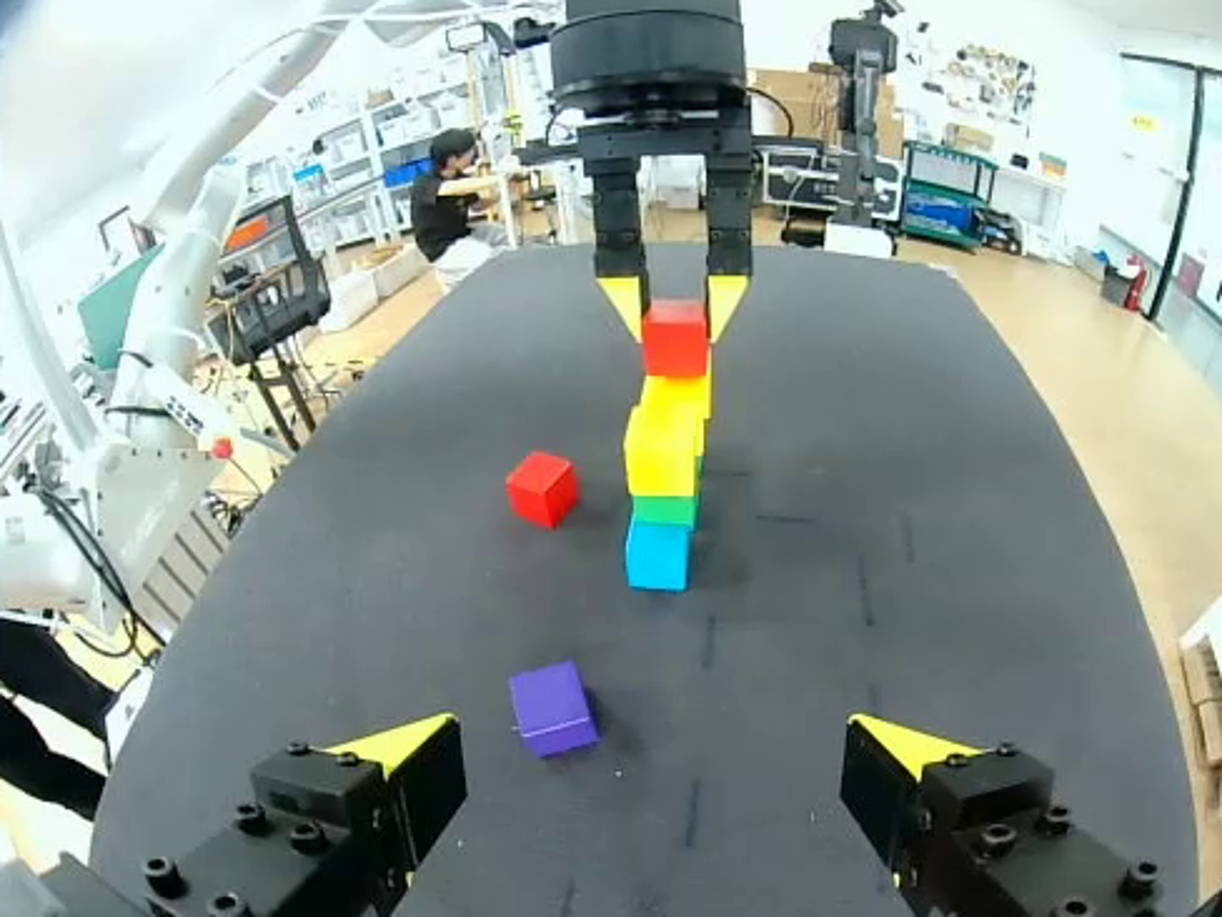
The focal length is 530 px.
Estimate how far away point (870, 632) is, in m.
0.256
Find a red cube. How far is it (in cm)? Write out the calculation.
Position in the image: (674, 336)
Opposite edges: (642, 340), (707, 340)
Apparent size = 707 - 642 = 65 px
True size ~ 3.2 cm
Distance from the camera = focal length * true size / apparent size = 530 * 3.2 / 65 = 26.1 cm
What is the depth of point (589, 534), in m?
0.312
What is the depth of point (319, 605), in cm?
28.5
